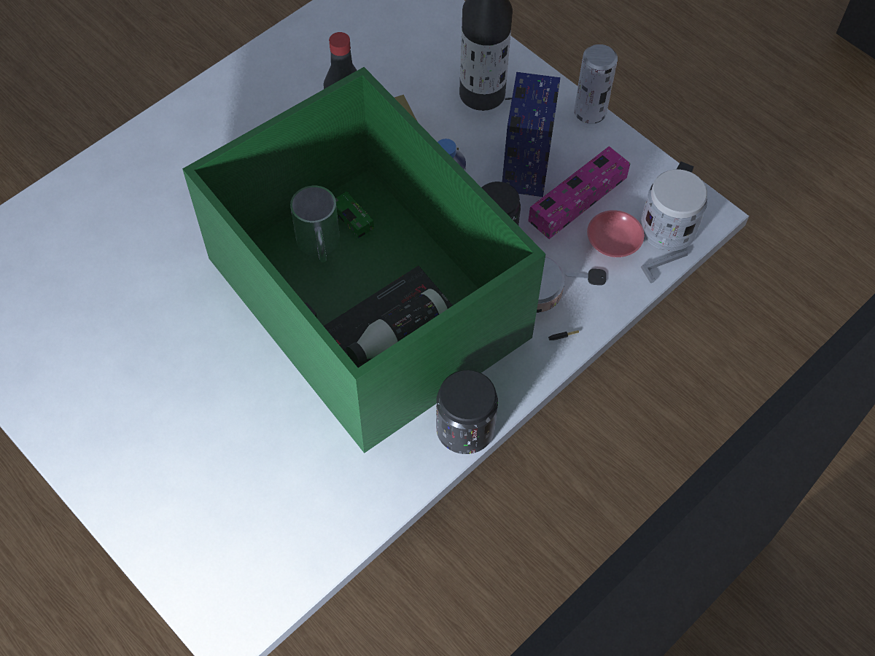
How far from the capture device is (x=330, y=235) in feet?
5.65

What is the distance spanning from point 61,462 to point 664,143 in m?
1.87

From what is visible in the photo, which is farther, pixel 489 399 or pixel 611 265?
pixel 611 265

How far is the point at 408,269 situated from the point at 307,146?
23.4 centimetres

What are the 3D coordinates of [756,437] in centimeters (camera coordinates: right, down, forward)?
(27.1, 9.3, 99.0)

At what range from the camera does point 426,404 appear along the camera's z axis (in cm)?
161.3

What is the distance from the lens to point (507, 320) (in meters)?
1.58

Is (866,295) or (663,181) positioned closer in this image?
(663,181)

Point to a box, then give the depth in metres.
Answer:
(578, 192), 1.773 metres

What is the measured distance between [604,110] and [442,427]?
0.63 m

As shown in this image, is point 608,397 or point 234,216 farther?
point 608,397

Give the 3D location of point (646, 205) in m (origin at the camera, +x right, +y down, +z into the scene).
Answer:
(0.310, -0.181, 1.732)

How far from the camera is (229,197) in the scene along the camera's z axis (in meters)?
1.66

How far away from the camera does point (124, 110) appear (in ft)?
9.86

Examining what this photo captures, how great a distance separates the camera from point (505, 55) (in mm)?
1812

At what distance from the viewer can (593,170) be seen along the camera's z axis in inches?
70.61

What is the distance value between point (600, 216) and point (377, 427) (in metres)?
0.50

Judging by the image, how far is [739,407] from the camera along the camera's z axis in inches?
102.25
